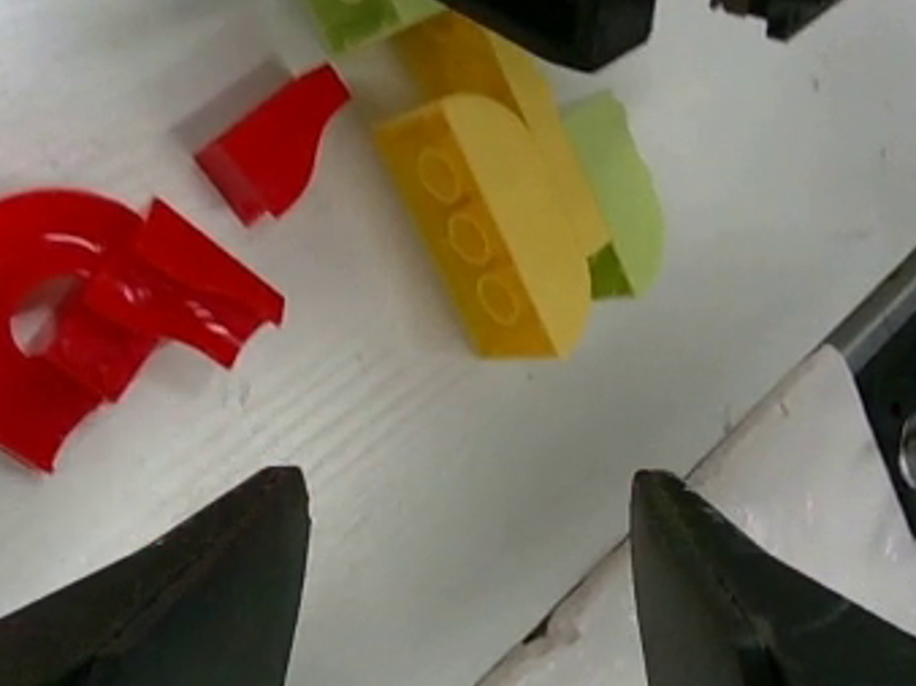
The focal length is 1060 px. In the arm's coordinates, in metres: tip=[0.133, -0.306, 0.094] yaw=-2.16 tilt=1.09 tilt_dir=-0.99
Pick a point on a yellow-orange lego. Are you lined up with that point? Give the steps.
Yellow-orange lego: at (478, 191)
Spot straight below the gripper: (229, 476)
Error right in the image ~ 0.044 m
Error up in the image ~ 0.062 m
Image right, in the arm's axes = (cos(yaw), sin(yaw)) = (cos(-2.16), sin(-2.16)) = (-0.556, -0.831)
Image up, in the arm's axes = (-sin(yaw), cos(yaw)) = (0.831, -0.556)
Move = error right * image right + error up * image up = 0.044 * (-0.556, -0.831) + 0.062 * (0.831, -0.556) = (0.027, -0.071) m
New position = tip + move = (0.133, -0.306) + (0.027, -0.071) = (0.160, -0.377) m
Length of the move = sqrt(0.027**2 + (-0.071)**2) = 0.076 m
Lined up (within 0.02 m)? 0.076 >= 0.02, so no
